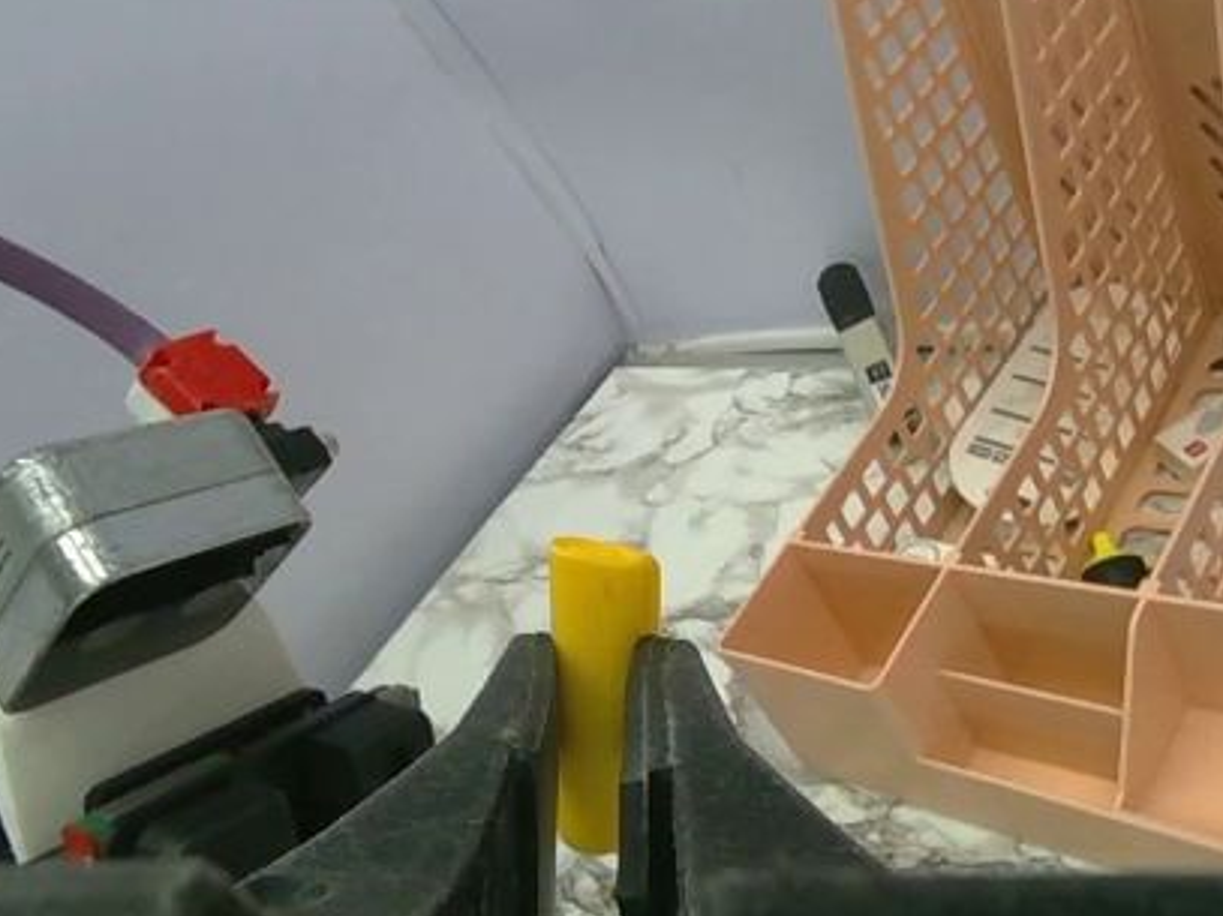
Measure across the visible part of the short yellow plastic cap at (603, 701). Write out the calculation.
Actual size ≈ 3.7 cm
Opposite edges: (603, 542), (603, 854)
Apparent size = 854 − 542 = 312 px
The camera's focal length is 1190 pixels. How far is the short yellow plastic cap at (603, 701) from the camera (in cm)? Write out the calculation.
Depth = focal length × actual size ÷ apparent size = 1190 × 3.7 ÷ 312 = 14.1 cm
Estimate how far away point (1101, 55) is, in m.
0.507
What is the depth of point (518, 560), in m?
0.791
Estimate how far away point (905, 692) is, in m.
0.451
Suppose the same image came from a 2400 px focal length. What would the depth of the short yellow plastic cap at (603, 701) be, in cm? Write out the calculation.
Depth = focal length × actual size ÷ apparent size = 2400 × 3.7 ÷ 312 = 28.5 cm
